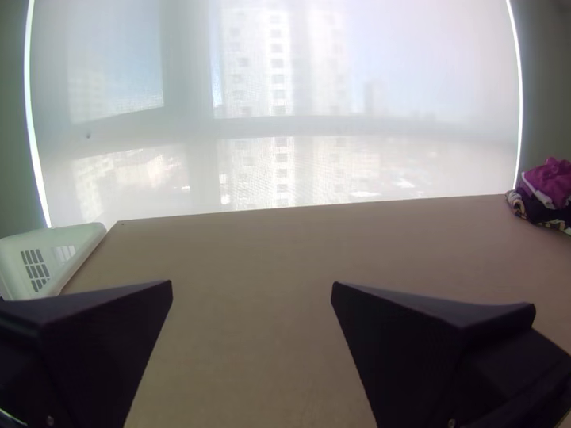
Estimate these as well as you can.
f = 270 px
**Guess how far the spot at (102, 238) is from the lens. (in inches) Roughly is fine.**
~16 inches

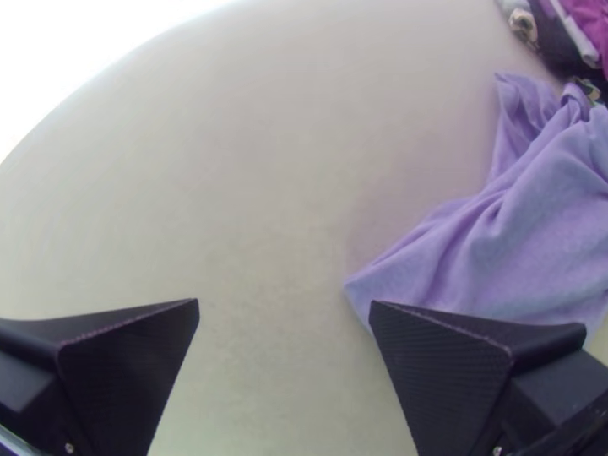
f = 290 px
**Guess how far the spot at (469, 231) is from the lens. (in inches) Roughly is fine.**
~5 inches

